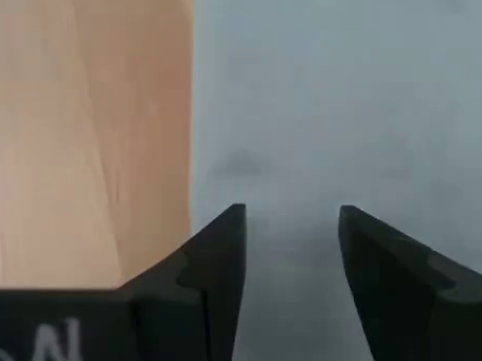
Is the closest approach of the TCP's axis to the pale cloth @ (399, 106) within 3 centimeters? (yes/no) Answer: no
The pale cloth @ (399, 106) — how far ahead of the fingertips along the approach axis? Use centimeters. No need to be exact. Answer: 3
